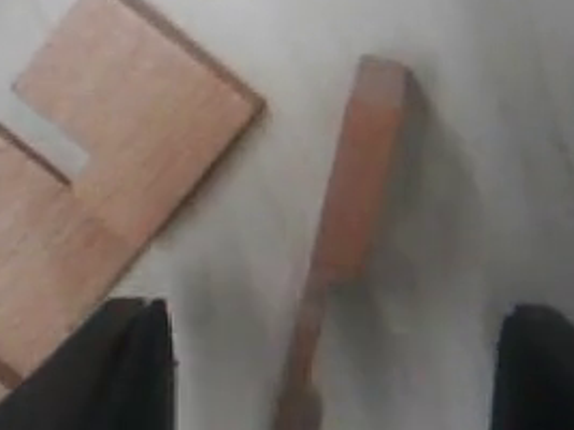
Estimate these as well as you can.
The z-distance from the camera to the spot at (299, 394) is 142 millimeters.
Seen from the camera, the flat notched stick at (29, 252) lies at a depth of 141 millimeters.
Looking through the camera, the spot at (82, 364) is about 100 millimeters away.
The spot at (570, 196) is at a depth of 129 millimeters.
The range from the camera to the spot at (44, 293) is 142 millimeters.
